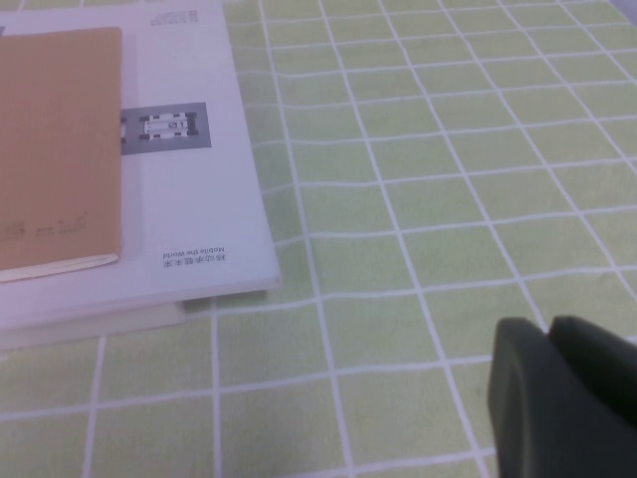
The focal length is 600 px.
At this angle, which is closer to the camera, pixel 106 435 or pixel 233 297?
pixel 106 435

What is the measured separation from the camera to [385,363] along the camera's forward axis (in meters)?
0.26

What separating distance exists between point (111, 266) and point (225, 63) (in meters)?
0.17

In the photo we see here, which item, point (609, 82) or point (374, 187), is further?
point (609, 82)

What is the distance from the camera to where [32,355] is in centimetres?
26.5

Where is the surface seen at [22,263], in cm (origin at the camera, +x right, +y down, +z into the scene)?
(-12.0, 0.7, 25.2)

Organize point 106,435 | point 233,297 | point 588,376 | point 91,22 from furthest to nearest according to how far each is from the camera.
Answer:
point 91,22
point 233,297
point 106,435
point 588,376

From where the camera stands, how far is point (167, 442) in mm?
236

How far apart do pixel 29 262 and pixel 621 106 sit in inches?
14.28

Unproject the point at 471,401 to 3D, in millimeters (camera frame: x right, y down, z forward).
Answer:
(66, 64, 247)

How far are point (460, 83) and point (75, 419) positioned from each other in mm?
317

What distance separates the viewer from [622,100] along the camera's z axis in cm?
39.9

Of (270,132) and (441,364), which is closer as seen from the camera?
(441,364)

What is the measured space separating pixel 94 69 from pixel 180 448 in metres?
0.23

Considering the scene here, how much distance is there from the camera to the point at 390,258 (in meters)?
0.30

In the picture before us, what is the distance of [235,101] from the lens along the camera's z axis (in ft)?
1.13

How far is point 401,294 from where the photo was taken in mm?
285

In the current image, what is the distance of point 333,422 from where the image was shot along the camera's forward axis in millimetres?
241

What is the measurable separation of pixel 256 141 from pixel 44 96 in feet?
0.40

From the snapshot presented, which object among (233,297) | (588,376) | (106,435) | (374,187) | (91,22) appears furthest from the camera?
(91,22)

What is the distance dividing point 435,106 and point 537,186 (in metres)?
0.09

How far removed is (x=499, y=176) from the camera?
344mm

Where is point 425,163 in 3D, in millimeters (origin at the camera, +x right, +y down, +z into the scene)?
(67, -48, 353)
